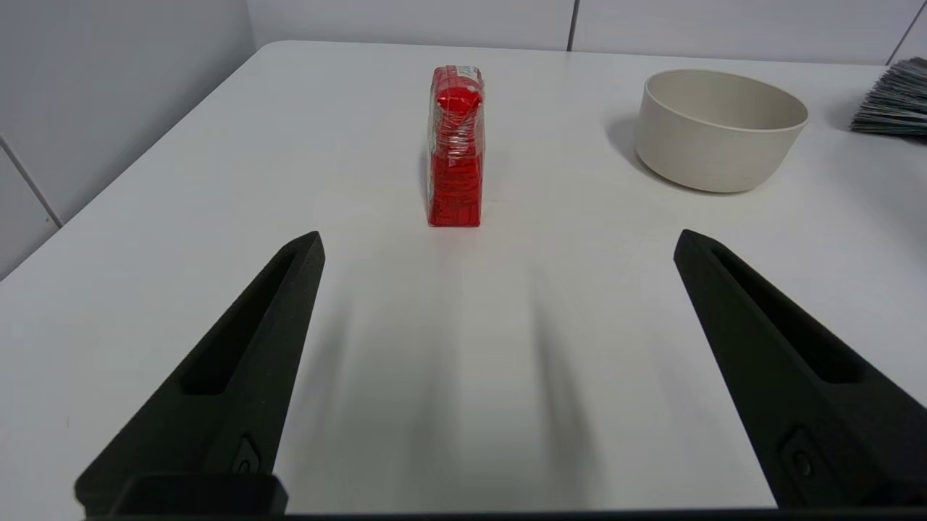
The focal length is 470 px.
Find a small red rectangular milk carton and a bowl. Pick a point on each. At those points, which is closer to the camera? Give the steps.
Small red rectangular milk carton: pixel (455, 113), depth ~ 25.3 cm
Bowl: pixel (690, 143), depth ~ 32.2 cm
Depths: 25.3 < 32.2
Closer to the camera: small red rectangular milk carton
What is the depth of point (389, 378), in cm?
21.6
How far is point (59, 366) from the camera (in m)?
0.213
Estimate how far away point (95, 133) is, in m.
0.332
